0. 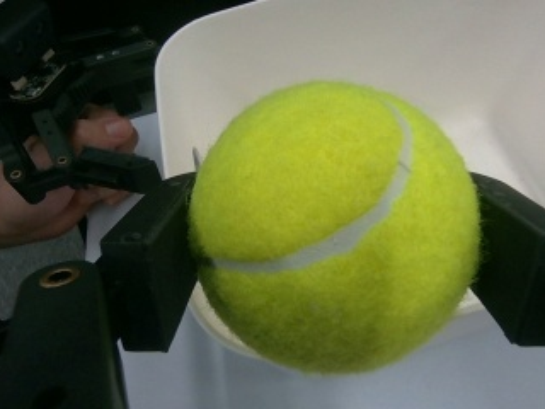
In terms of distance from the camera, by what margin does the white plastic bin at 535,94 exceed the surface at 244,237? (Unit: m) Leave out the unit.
0.190
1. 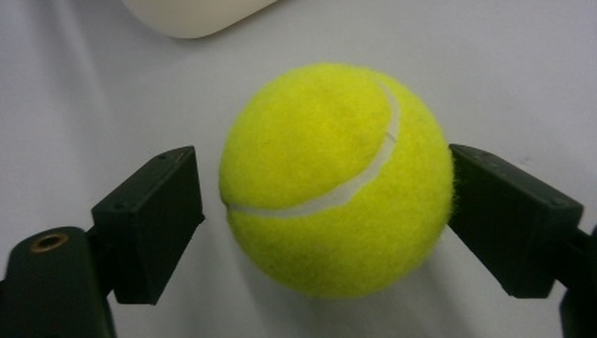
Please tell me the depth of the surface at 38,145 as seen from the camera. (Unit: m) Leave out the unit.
0.145
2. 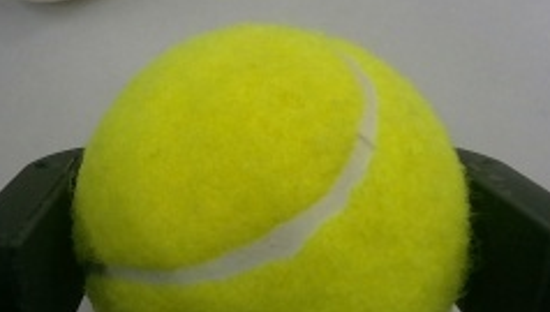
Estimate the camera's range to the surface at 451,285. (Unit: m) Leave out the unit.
0.077
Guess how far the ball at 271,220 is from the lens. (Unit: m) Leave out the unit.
0.066
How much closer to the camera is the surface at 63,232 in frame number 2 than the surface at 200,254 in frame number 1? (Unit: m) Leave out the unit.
0.039
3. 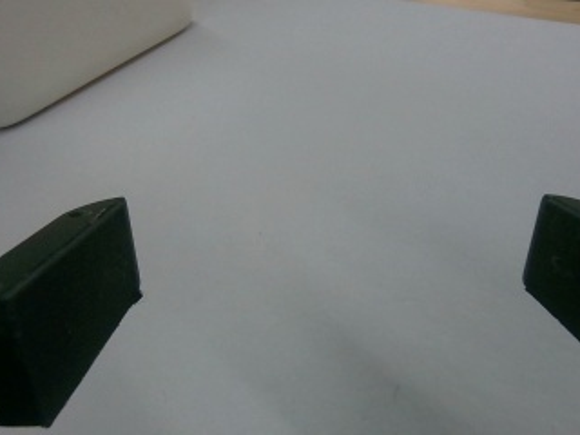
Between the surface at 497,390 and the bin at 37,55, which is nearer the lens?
surface at 497,390
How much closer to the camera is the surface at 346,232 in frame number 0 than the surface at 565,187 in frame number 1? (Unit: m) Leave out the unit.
0.051
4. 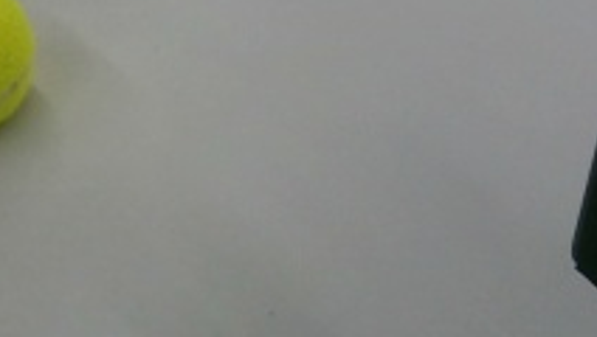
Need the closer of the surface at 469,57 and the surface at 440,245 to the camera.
surface at 440,245
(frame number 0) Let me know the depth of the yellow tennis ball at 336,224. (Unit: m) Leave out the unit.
0.068
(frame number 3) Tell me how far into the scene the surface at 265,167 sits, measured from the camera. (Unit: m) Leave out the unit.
0.247
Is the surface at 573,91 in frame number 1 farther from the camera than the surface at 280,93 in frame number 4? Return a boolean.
False
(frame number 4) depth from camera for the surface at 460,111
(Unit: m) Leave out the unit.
0.254
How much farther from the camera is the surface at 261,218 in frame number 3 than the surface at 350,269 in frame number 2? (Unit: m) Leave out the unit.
0.152
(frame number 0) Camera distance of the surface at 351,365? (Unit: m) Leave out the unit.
0.075
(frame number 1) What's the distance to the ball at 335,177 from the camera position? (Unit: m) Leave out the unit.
0.067
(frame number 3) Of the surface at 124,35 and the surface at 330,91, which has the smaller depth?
surface at 330,91
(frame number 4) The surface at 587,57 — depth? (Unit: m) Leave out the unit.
0.277
